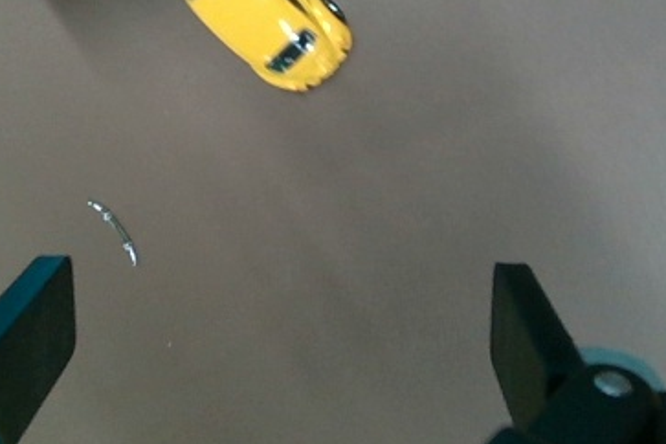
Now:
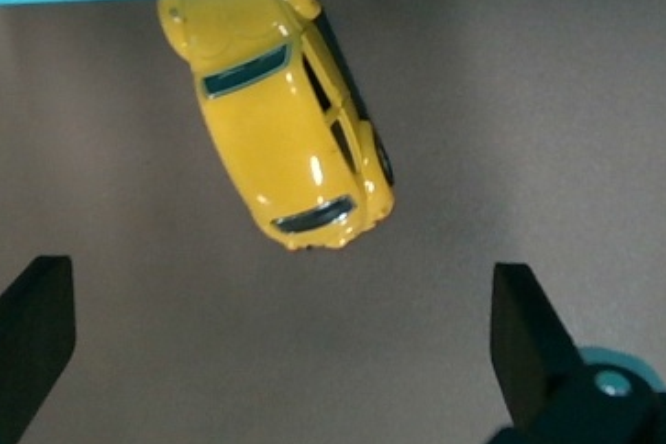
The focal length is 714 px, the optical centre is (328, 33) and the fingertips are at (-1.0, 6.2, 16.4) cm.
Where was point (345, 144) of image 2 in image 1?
out of view
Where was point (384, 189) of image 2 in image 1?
[339, 26]
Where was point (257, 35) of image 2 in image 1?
out of view
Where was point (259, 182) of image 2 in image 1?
[248, 43]
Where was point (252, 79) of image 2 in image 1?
out of view
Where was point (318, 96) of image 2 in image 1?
out of view
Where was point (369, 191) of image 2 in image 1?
[326, 27]
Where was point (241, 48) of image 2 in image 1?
out of view
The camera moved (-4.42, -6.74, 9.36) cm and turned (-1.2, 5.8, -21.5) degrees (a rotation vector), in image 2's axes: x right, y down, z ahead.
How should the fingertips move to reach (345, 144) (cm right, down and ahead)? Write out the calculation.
In image 1: out of view, so can't triangulate
Estimated depth: about 22.2 cm
Right of the camera = (x - centre x) * depth / focal length = (345 - 328) * 22.2 / 714 = 0.5 cm
Down from the camera = (y - centre y) * depth / focal length = (144 - 33) * 22.2 / 714 = 3.5 cm
Offset = (right, down, depth) - fingertips = (0.5, 3.5, 22.2) - (-1.0, 6.2, 16.4) = (1.5, -2.7, 5.8) cm
Is that point where the fingertips would close? no
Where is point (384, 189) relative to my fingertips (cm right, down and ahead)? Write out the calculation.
In image 1: (339, 26)
Lens distortion: small
With the camera's turn undone = (339, 26) rotated by (1.2, -5.8, 21.5) degrees = (273, 2)
Disparity in y = 2 - 189 = -187 px
Pixels from centre = 2 - 33 = -31 px
Depth = (focal length * move down - pixels from centre * move ahead) / disparity = (714 * (-6.74) - (-31) * 9.36) / (-187) = (-4812.36 - (-290.16)) / (-187) = -4522.2 / (-187) = 24.2 cm
Right of the camera = (x - centre x) * depth / focal length = (384 - 328) * 24.2 / 714 = 1.9 cm
Down from the camera = (y - centre y) * depth / focal length = (189 - 33) * 24.2 / 714 = 5.3 cm
Offset = (right, down, depth) - fingertips = (1.9, 5.3, 24.2) - (-1.0, 6.2, 16.4) = (2.9, -0.9, 7.8) cm
Is that point where the fingertips would close? no
